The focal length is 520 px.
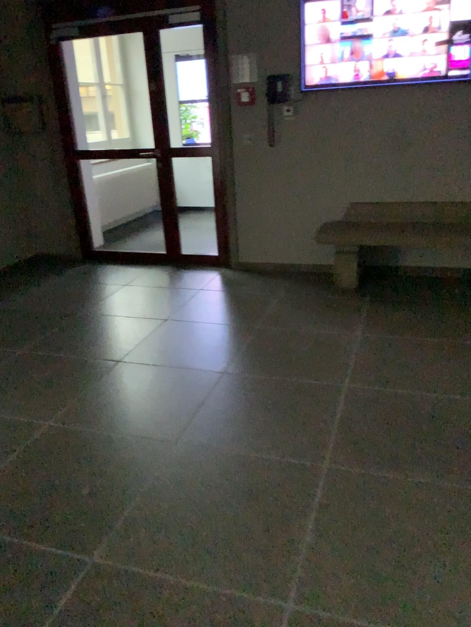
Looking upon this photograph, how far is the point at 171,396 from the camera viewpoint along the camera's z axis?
2.77 metres

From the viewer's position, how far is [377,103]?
13.1ft

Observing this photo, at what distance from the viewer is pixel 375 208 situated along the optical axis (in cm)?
425

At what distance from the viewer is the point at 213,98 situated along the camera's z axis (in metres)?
4.49

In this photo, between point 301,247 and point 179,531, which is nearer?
point 179,531

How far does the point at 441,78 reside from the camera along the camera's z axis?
12.3 ft

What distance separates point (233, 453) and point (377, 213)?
2668 mm

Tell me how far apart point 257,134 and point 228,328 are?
1.82 metres

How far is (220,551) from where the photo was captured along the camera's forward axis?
69.9 inches

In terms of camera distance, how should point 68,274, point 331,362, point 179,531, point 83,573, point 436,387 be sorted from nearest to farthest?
point 83,573, point 179,531, point 436,387, point 331,362, point 68,274

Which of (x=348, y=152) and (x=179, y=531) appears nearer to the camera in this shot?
(x=179, y=531)

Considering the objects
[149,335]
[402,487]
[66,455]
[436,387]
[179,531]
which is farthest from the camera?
[149,335]

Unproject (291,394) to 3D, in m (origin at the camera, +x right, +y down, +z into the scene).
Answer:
(0.30, 0.46, 2.72)

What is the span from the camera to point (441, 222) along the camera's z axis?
12.9 ft

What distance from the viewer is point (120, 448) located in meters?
2.37

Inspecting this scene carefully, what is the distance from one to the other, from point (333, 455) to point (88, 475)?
1043 millimetres

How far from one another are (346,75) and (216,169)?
1.35 m

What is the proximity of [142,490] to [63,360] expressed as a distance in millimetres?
1427

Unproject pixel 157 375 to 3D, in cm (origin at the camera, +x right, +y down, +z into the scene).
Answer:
(-45, 39, 301)

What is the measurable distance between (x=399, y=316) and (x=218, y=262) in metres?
1.97

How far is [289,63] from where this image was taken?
13.4 ft

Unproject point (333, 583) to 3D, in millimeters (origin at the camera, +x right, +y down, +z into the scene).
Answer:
(310, 864, 1625)

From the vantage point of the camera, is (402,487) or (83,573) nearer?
(83,573)
